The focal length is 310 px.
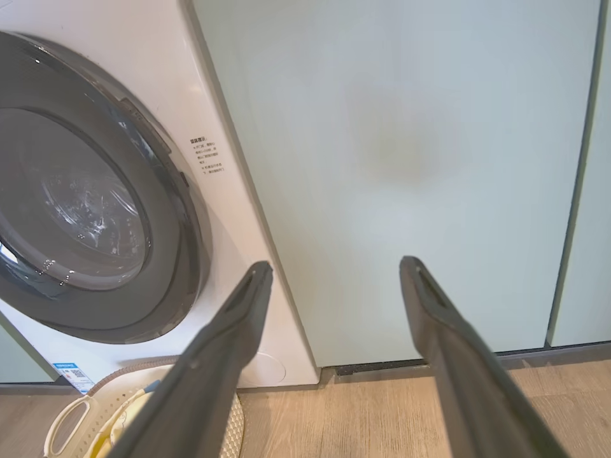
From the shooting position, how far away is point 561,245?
15.78 inches

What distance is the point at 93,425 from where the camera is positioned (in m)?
0.59

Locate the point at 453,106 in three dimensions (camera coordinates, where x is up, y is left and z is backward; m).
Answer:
(0.138, -0.166, -0.335)

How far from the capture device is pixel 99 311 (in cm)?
57.1

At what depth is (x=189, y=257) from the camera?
449 millimetres

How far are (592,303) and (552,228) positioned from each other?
0.17 metres

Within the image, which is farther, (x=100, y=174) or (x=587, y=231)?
(x=100, y=174)

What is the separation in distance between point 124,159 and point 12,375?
763 millimetres

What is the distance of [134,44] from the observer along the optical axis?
0.35 meters

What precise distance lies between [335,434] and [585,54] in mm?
664

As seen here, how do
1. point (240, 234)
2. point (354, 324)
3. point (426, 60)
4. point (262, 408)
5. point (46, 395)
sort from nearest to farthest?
point (426, 60), point (240, 234), point (354, 324), point (262, 408), point (46, 395)

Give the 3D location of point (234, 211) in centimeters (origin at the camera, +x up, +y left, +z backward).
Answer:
(2.4, 9.7, -44.3)

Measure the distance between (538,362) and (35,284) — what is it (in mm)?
942

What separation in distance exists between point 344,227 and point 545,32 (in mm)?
311

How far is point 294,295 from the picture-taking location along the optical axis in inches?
20.04

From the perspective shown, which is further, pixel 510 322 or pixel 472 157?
pixel 510 322

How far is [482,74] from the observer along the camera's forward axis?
1.033ft

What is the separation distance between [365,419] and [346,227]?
38.5 cm

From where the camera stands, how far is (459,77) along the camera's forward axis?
12.59 inches

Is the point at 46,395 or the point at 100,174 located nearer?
the point at 100,174

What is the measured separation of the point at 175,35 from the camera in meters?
0.34

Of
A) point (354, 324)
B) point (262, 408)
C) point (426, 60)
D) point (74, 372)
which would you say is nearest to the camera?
point (426, 60)

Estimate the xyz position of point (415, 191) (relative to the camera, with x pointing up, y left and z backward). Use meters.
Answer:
(0.048, -0.143, -0.392)
